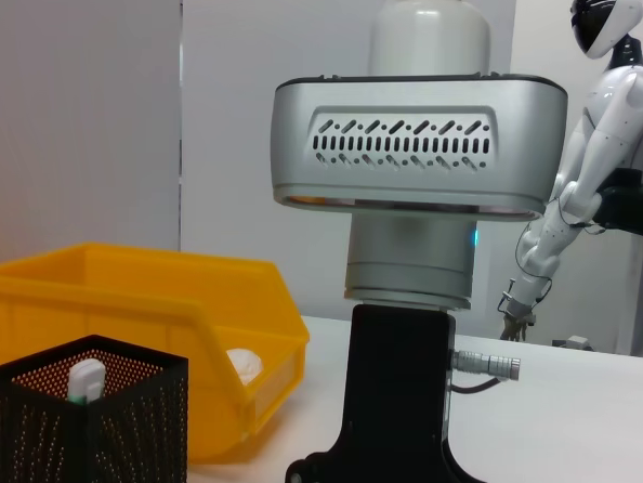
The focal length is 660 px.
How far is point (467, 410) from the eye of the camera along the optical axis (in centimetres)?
57.1

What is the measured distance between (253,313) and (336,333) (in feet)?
0.755

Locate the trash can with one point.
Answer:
(142, 292)

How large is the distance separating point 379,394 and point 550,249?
1.712m

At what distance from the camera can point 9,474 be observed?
324mm

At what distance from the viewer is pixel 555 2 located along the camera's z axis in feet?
7.738

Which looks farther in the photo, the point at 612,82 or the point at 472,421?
the point at 612,82

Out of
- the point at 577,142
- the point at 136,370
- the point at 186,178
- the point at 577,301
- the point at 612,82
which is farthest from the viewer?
the point at 577,301

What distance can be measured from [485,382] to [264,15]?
505mm

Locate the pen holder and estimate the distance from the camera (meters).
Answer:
(87,422), 0.294 meters

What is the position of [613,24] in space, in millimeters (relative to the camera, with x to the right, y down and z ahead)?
(810, -604, 1857)

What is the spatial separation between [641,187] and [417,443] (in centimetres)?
184.8

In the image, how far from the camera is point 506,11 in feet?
2.499

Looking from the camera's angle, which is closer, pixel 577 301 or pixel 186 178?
pixel 186 178

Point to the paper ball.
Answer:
(243,363)

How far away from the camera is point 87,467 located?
298 mm

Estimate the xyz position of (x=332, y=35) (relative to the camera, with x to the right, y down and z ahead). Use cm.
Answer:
(1.4, -25.0, 80.1)

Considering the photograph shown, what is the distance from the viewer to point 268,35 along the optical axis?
0.818 meters

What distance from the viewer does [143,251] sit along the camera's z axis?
583 mm

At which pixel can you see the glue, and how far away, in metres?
[87,379], 0.294 metres

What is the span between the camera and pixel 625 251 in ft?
7.782
